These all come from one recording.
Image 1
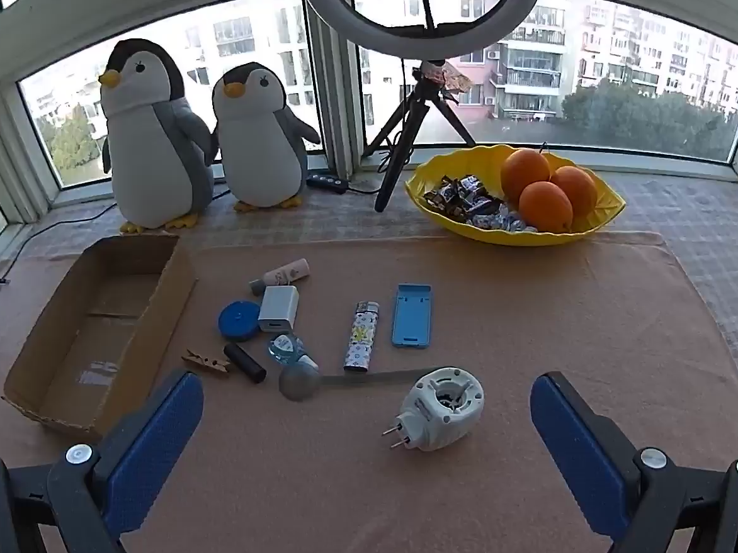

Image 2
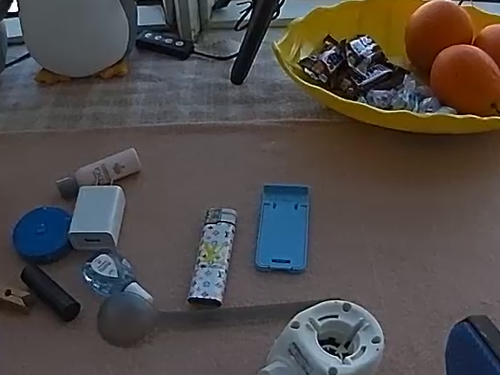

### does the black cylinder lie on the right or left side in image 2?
Left.

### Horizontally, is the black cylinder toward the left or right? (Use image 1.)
Left.

